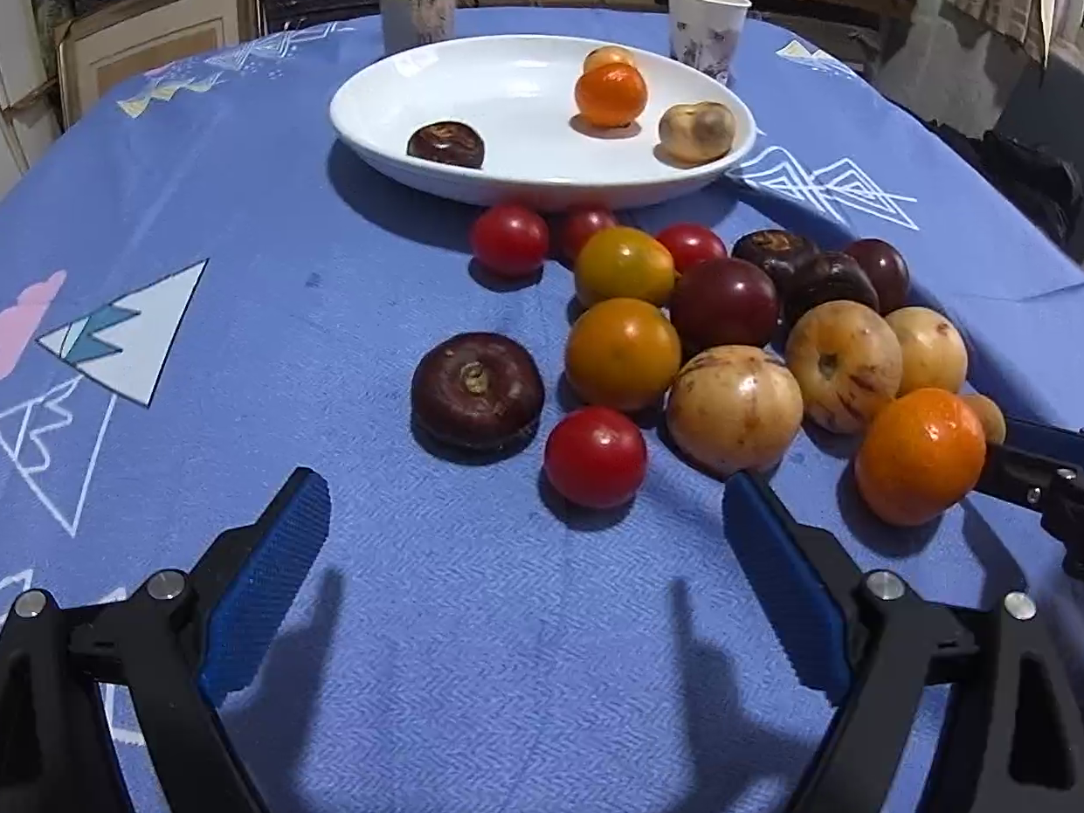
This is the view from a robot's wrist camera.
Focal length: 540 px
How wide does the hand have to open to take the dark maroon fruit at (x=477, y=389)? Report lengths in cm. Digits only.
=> 4.1
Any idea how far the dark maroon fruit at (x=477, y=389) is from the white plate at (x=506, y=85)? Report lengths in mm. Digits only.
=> 289
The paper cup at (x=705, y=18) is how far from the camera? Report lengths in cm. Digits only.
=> 36.3
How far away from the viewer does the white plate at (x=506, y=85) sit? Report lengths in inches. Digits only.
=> 14.6
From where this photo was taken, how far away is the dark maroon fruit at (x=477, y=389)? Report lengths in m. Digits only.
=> 0.163
